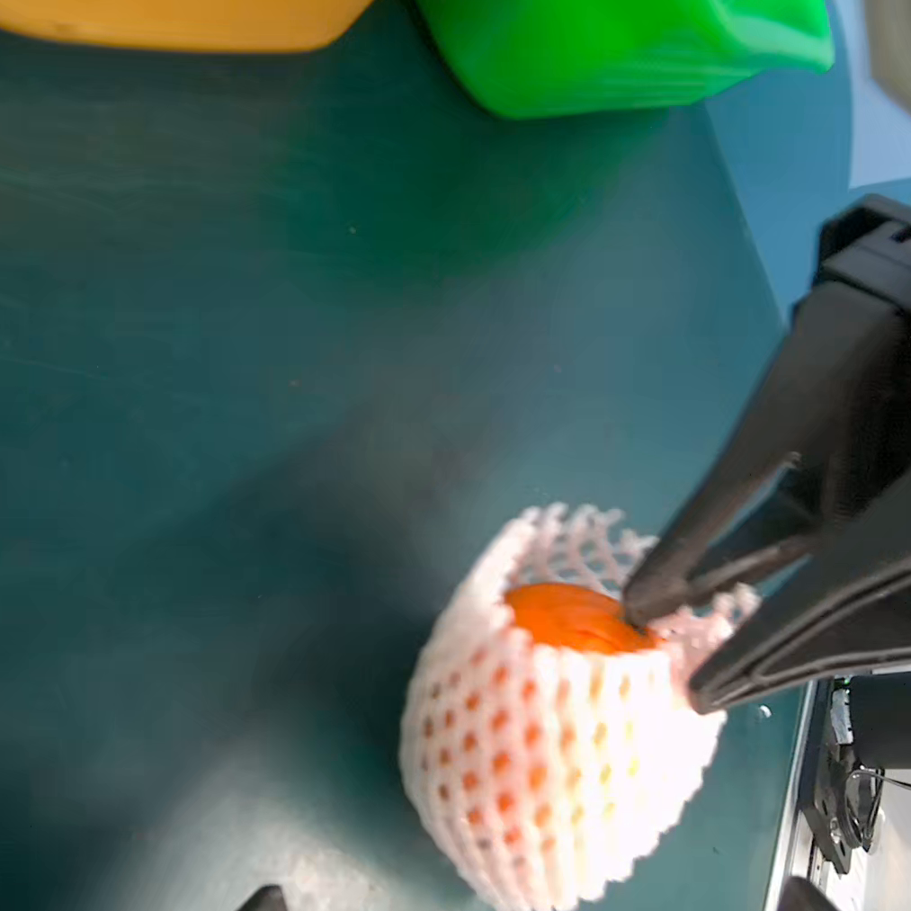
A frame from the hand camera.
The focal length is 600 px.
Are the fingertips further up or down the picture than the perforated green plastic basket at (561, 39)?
In the picture, the fingertips appear further down.
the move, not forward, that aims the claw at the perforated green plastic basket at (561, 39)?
0.8cm to the right and 13.4cm up.
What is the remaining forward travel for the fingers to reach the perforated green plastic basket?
About 18.3cm along the axis.
